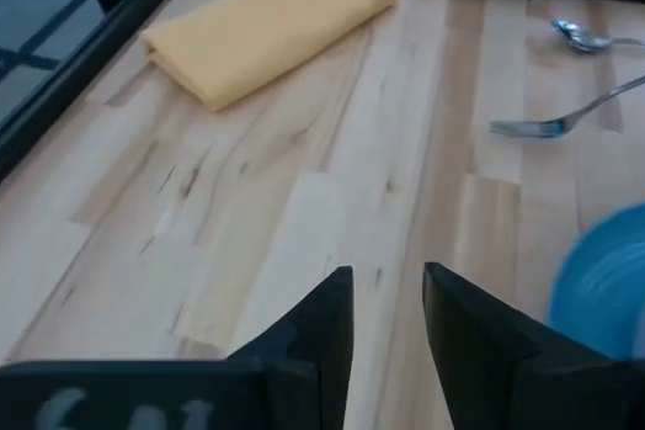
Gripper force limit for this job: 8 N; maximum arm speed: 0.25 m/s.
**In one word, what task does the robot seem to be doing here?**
Tabletop-tidying

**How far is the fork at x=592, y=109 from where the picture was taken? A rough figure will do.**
0.37 meters

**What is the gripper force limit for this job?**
The gripper force limit is 8 N.

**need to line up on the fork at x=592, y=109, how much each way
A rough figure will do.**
right by 0.21 meters / up by 0.02 meters

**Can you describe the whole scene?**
Two dark gripper fingers reach in from the bottom over a light wooden surface made of joined strips. A folded yellow cloth lies at the top left, and a metal spoon and fork are at the upper right. Part of a blue round dish shows at the right edge.

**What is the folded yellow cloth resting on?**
The wooden tabletop

